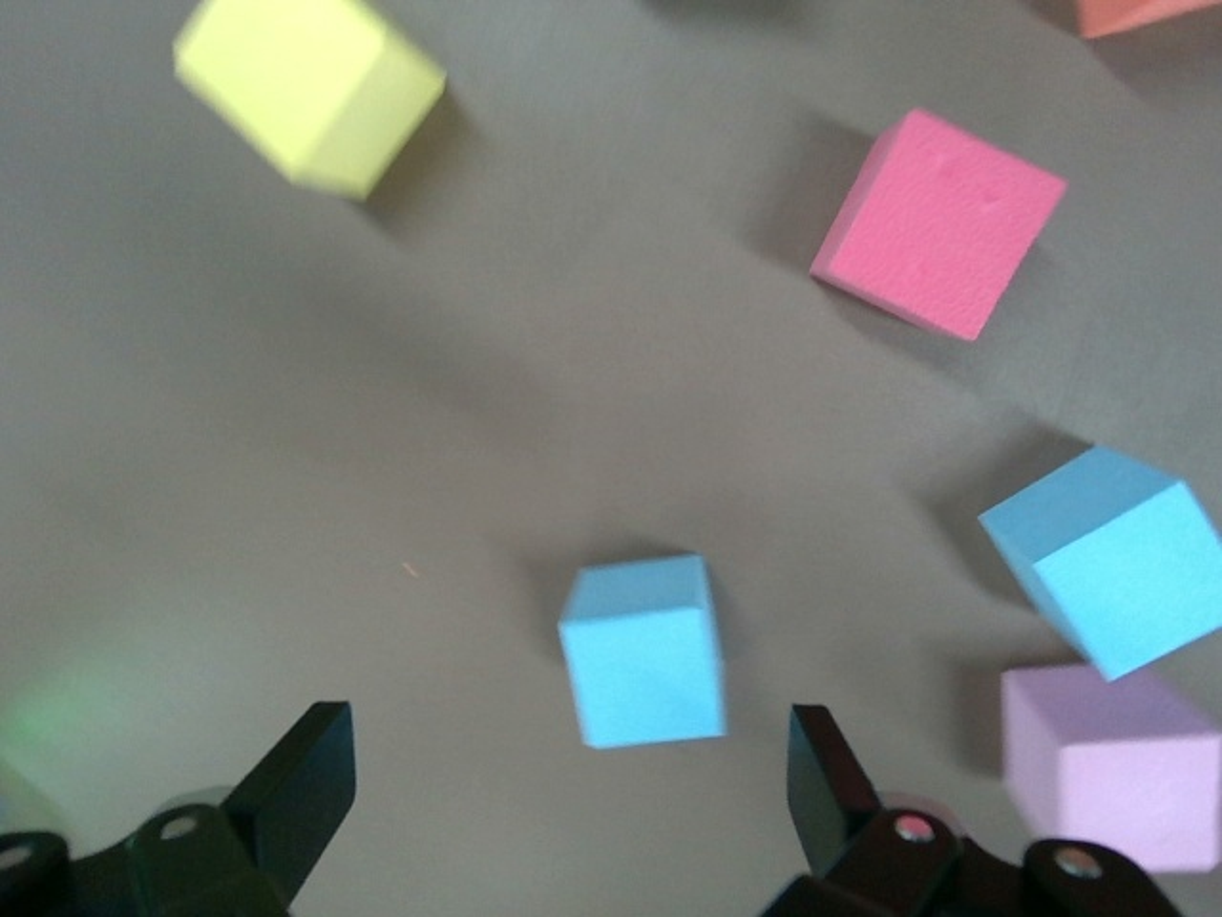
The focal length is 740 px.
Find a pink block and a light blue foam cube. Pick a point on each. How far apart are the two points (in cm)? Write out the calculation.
Pink block: pixel (936, 228), depth ≈ 25.7 cm
Light blue foam cube: pixel (1110, 543), depth ≈ 27.6 cm
Difference in the image plane ≈ 13.4 cm
Depth difference = 27.6 - 25.7 = 1.9 cm
Straight-line distance = √(difference in the image plane² + depth difference²) = √(13.4² + 1.9²) = 13.5 cm
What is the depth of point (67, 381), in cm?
37.6
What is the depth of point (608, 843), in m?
0.408
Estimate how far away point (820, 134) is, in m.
0.308
